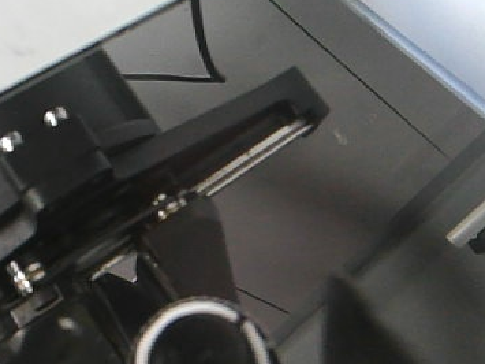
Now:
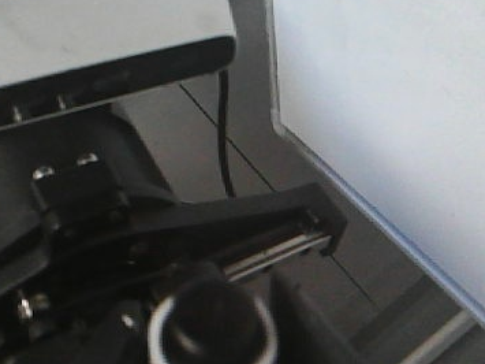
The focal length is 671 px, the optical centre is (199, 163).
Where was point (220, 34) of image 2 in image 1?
moved
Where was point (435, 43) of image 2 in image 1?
out of view
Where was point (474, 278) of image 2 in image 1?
out of view
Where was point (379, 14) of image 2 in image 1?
out of view
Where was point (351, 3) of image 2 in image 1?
out of view
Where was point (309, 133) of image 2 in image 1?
out of view
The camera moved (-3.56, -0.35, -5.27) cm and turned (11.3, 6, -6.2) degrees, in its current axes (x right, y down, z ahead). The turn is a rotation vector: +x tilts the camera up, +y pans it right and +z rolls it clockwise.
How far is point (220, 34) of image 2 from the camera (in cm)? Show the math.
Match in image 1: it moved, so can't triangulate
Depth by eye: about 16.2 cm
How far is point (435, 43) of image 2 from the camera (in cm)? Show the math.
Match in image 1: out of view, so can't triangulate
Depth by eye: about 47.0 cm
